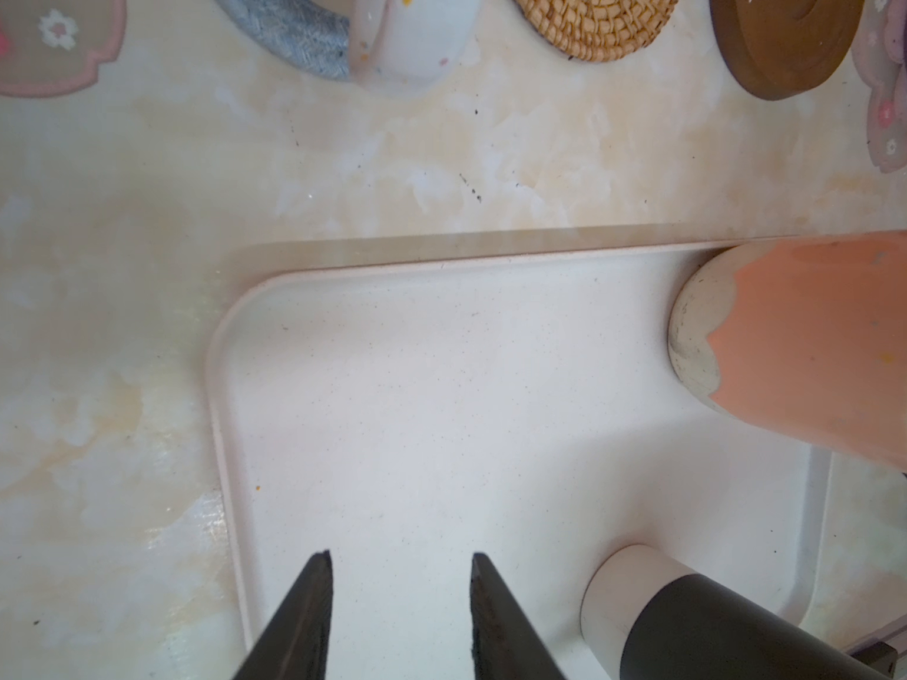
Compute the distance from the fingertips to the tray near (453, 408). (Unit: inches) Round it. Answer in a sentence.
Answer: The straight-line distance between the gripper tips and the tray near (453, 408) is 4 in.
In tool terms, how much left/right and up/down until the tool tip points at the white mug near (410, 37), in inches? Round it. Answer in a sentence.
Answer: In the plane at right angles to the fingers, the tool must move to align with the white mug near (410, 37) by 0 in right and 4 in up.
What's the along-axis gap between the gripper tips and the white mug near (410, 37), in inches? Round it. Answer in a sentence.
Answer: The along-axis distance from the fingertips to the white mug near (410, 37) works out to 1 in.
